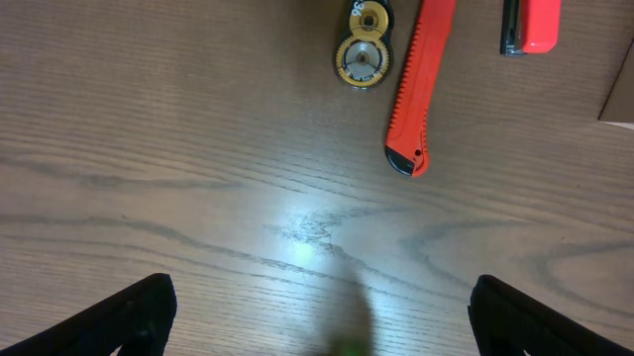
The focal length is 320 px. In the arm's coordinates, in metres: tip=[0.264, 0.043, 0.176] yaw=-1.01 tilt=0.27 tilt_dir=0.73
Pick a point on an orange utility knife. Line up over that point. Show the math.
Orange utility knife: pixel (406, 142)
Going straight down, the gripper lands at: (327, 176)
Gap right in the picture ≈ 0.062 m
Gap up in the picture ≈ 0.032 m
Picture right, in the arm's axes = (cos(yaw), sin(yaw)) = (cos(-1.01), sin(-1.01)) = (0.532, -0.847)
Picture up, in the arm's axes = (-sin(yaw), cos(yaw)) = (0.847, 0.532)
Move = gap right × picture right + gap up × picture up = 0.062 × (0.532, -0.847) + 0.032 × (0.847, 0.532) = (0.060, -0.035) m
New position = tip + move = (0.264, 0.043) + (0.060, -0.035) = (0.324, 0.008) m
Distance to move = √(0.060² + (-0.035)²) = 0.069 m
Lined up before the move (within 0.02 m)? 0.069 ≥ 0.02, so no
